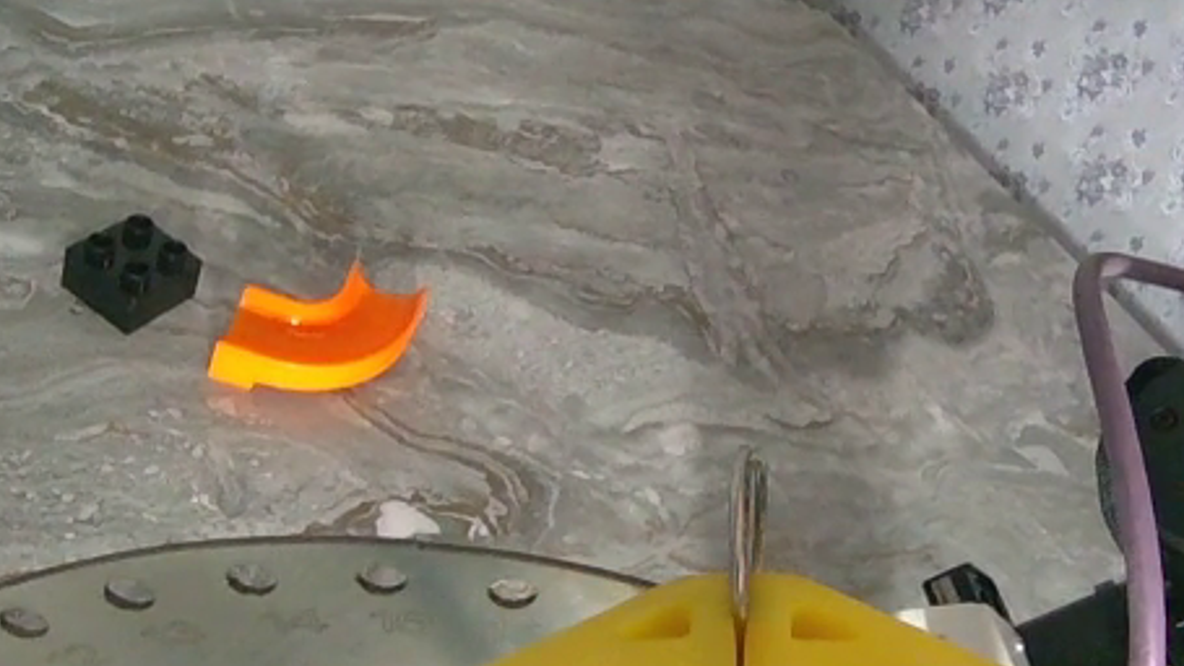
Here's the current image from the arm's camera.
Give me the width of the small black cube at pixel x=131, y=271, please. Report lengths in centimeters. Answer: 3.5 cm
